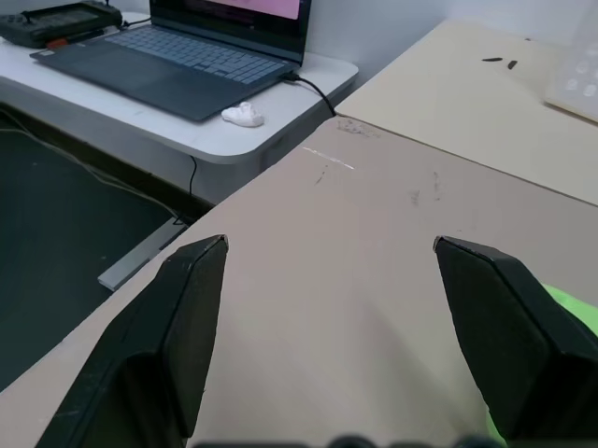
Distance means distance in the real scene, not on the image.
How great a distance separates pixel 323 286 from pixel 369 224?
52mm

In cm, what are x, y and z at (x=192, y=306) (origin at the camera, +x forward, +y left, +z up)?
(7.4, 2.1, -1.6)

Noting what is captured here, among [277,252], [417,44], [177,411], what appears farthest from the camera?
[417,44]

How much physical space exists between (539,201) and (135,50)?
0.577m

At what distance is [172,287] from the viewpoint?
7.1 cm

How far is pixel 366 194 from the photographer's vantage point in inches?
8.69

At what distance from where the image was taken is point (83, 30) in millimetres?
604

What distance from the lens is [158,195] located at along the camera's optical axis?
1105mm

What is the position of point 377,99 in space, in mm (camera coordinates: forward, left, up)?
(322, -69, 111)

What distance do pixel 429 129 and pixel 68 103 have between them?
0.422m

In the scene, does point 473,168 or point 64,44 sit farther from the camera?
point 64,44

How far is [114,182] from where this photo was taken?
1176mm

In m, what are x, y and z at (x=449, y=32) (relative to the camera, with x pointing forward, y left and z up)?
(0.498, -0.206, 0.265)

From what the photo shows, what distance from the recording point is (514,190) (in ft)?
0.790

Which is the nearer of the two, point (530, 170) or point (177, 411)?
point (177, 411)

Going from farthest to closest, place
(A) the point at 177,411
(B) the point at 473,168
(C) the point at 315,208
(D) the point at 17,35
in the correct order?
(D) the point at 17,35 > (B) the point at 473,168 > (C) the point at 315,208 > (A) the point at 177,411

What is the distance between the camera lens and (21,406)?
4.61 inches

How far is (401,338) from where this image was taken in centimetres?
15.0

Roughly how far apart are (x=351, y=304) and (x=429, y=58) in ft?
1.189

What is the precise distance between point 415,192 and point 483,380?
0.535 feet

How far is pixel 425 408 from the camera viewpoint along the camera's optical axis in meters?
0.129

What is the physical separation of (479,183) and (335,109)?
0.125 meters

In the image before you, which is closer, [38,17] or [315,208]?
[315,208]
